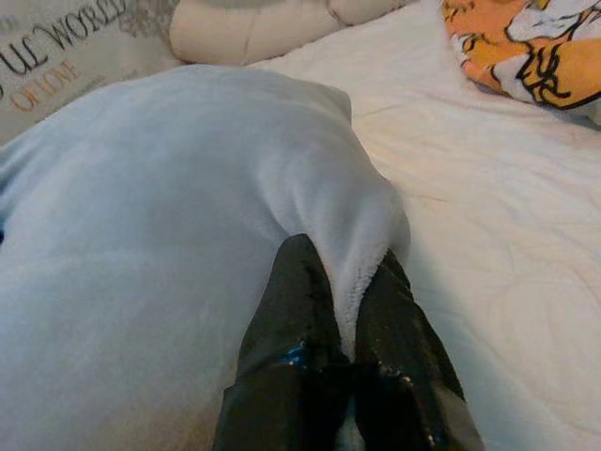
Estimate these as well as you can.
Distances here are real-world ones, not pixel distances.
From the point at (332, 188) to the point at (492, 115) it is 43.5 centimeters.
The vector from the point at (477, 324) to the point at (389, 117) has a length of 35.6 centimeters.
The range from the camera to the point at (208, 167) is 12.0 centimeters.
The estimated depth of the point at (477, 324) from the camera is 26.6 centimeters.
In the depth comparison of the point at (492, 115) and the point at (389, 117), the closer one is the point at (492, 115).
